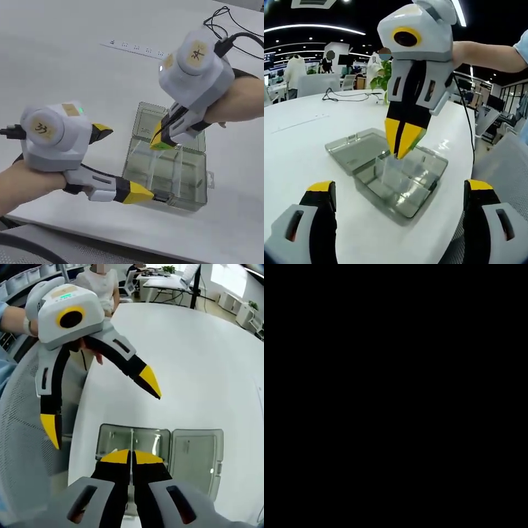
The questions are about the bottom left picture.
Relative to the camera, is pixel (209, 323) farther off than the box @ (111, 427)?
yes
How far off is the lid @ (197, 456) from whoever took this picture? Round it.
Around 16 cm.
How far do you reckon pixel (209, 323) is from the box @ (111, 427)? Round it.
approx 60 cm
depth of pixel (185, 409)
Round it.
23 cm or so.
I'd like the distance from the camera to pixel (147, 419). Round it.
Maybe 23 cm.
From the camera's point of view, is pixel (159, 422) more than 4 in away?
yes
